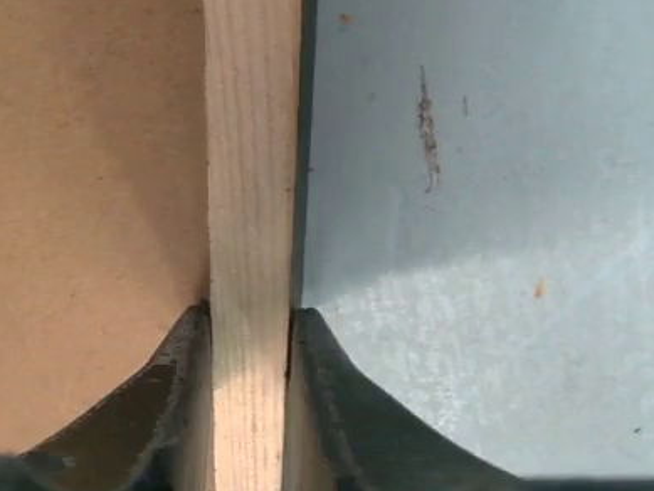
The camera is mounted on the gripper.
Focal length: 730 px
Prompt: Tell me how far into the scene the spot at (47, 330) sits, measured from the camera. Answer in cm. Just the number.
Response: 16.3

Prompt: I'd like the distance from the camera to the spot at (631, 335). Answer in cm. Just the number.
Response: 15.3

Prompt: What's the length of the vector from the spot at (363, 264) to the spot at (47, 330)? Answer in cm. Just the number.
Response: 7.5

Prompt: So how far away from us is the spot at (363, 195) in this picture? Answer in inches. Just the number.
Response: 5.6

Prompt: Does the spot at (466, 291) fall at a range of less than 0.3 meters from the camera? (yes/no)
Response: yes

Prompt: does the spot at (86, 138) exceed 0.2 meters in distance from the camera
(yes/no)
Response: no

